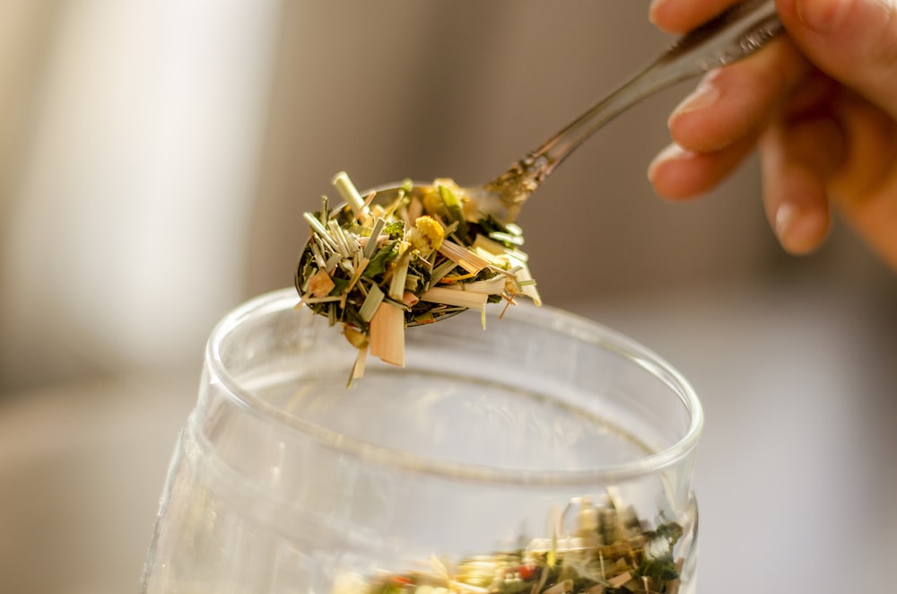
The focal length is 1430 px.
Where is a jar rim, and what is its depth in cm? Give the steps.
Pixel: (464, 467)
Endpoints: (209, 371), (701, 428)
Size in pixels = √((701 - 209)² + (428 - 371)²) = 495 px
Real size ≈ 8.2 cm
Depth = focal length × real size / size in pixels = 1430 × 8.2 / 495 = 23.7 cm
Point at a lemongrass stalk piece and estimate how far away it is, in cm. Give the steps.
Pixel: (456, 297)
Endpoints: (421, 295), (487, 301)
Size in pixels = √((487 - 421)² + (301 - 295)²) = 66 px
Real size ≈ 1.3 cm
Depth = focal length × real size / size in pixels = 1430 × 1.3 / 66 = 28.2 cm
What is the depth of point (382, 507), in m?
0.224
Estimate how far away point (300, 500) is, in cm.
22.8
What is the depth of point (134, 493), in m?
0.389
